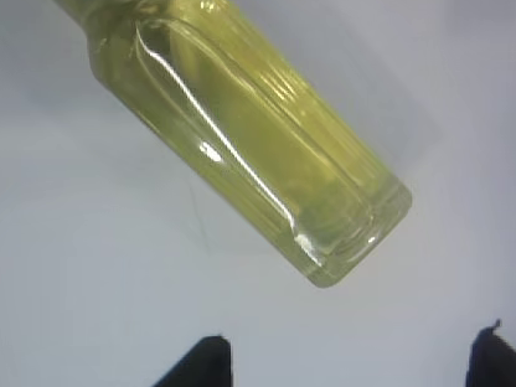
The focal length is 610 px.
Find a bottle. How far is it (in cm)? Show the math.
Pixel: (174, 50)
Edges: (150, 128), (253, 28)
Size in the image = √((253 − 150)² + (128 − 28)²) = 144 px
True size ≈ 5.8 cm
Depth = focal length × true size / size in the image = 610 × 5.8 / 144 = 24.6 cm
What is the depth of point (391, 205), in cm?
25.9
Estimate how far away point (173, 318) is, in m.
0.321
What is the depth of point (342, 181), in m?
0.253
